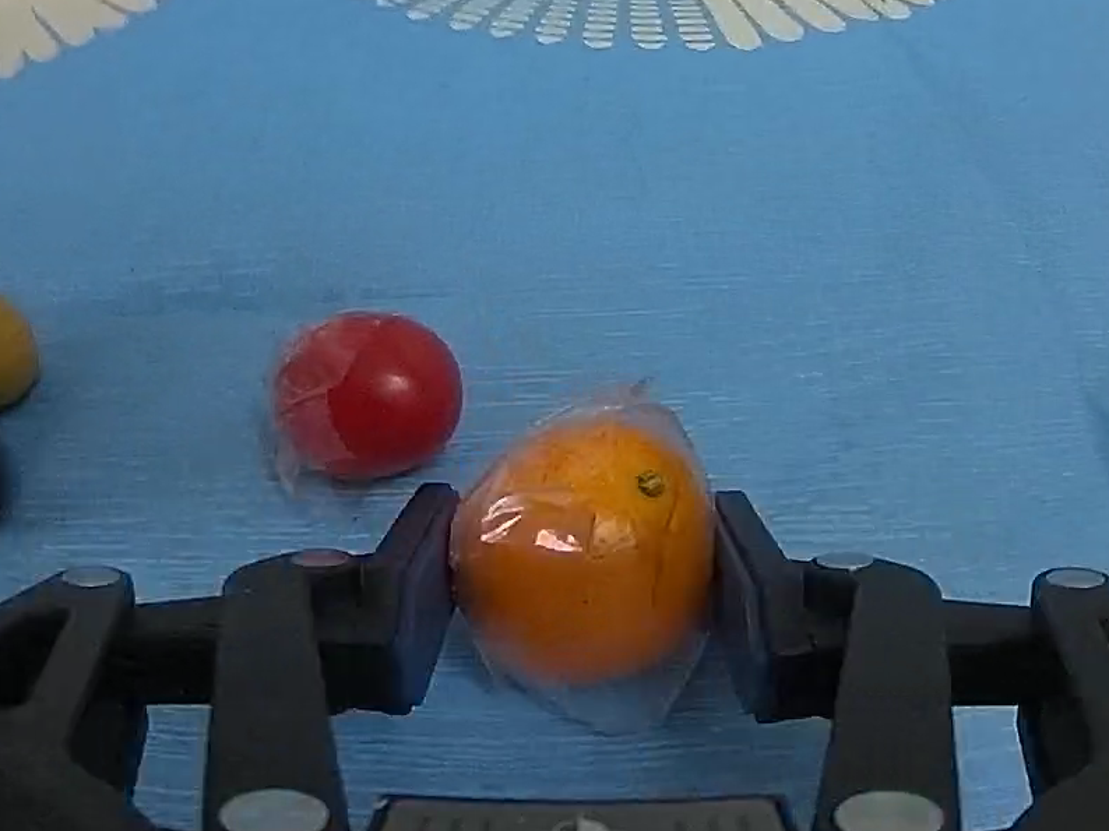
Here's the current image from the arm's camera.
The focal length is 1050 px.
width of the red ball? Roughly is fine.
about 3 cm

Camera-to-red ball range? Roughly is fine.
about 17 cm

